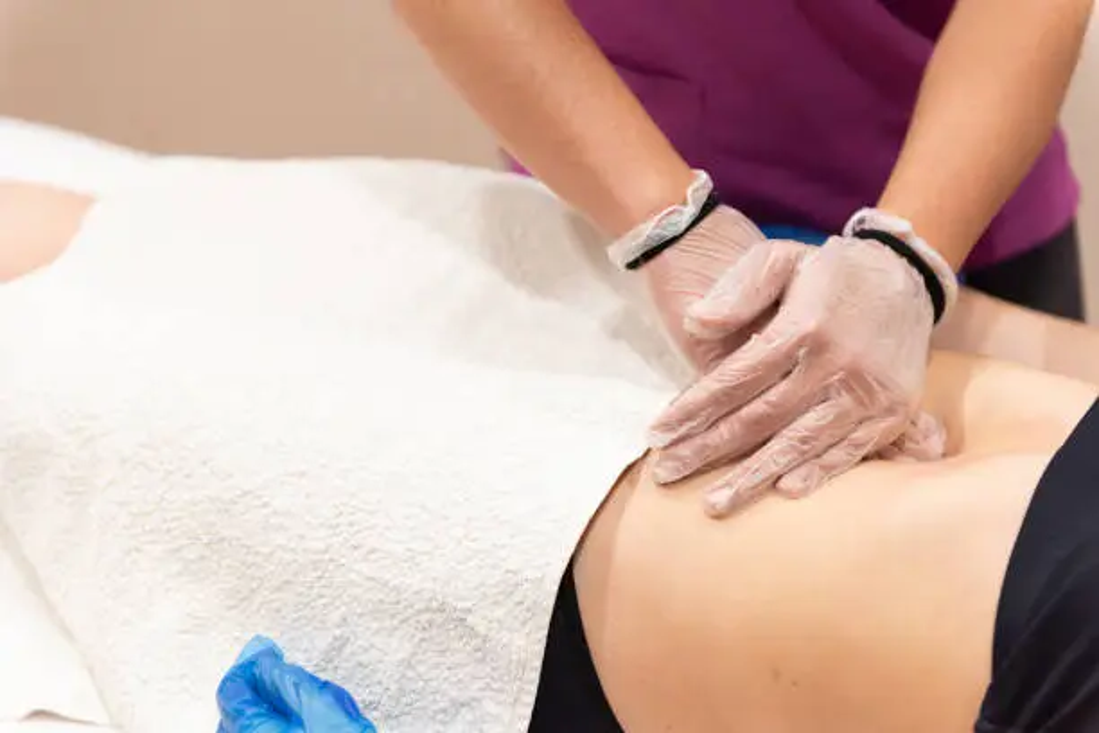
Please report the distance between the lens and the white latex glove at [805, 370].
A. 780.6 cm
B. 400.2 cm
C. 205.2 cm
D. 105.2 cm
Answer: D.
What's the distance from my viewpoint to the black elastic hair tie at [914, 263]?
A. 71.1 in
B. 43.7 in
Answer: B.
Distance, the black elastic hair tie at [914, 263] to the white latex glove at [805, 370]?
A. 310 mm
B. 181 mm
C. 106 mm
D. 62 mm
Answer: C.
